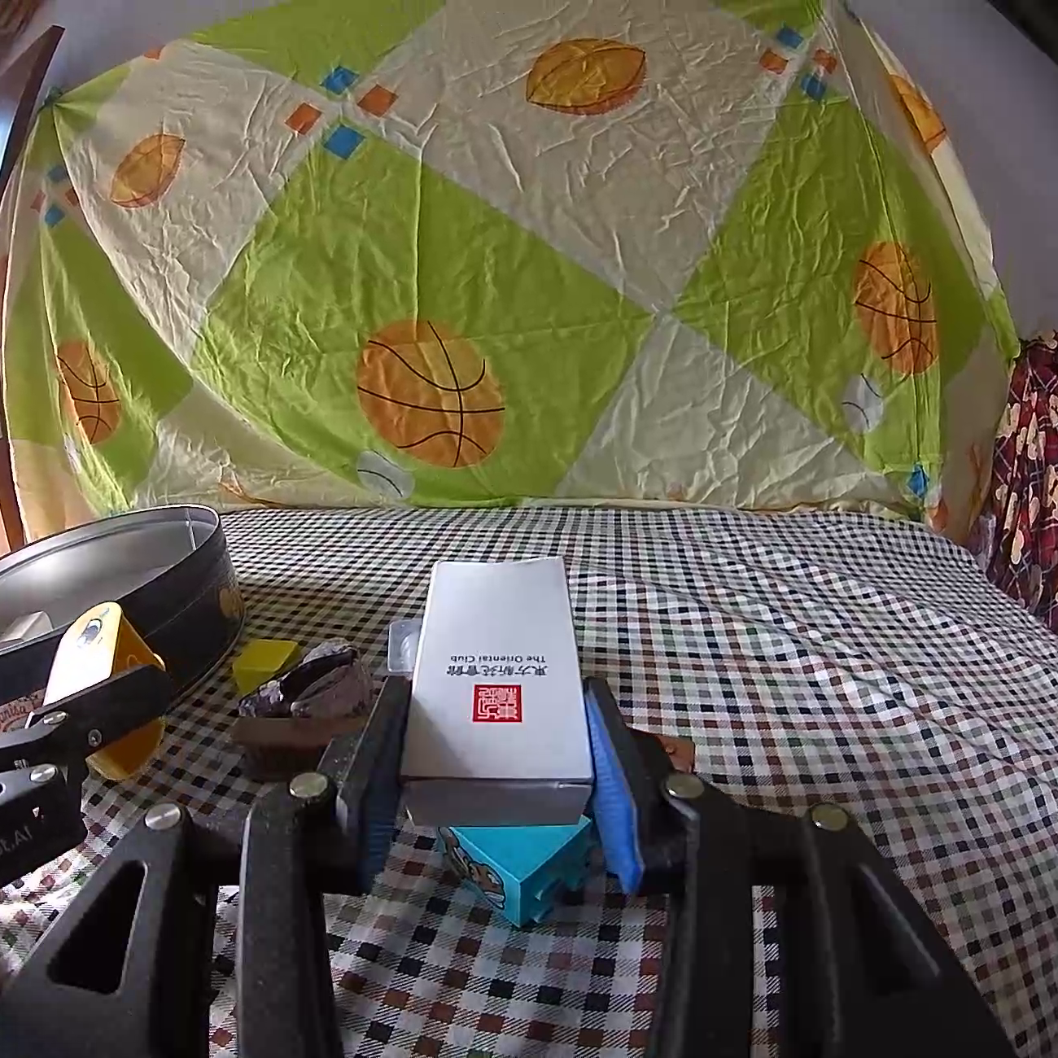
* **sensor-to-yellow block at column 263, row 659 distance:** 233 mm
* **width of the white box:** 39 mm
* **the red stamp distance to camera:** 109 mm
* **depth to the white box:** 99 mm
